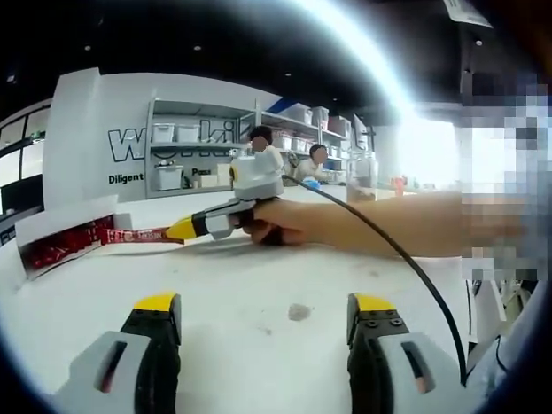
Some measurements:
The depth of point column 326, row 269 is 23.7 centimeters.
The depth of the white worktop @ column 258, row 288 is 19.7 centimeters.
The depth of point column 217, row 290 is 18.9 centimeters.
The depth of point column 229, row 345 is 11.4 centimeters.
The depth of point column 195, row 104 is 208.8 centimeters.
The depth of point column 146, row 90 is 190.7 centimeters.
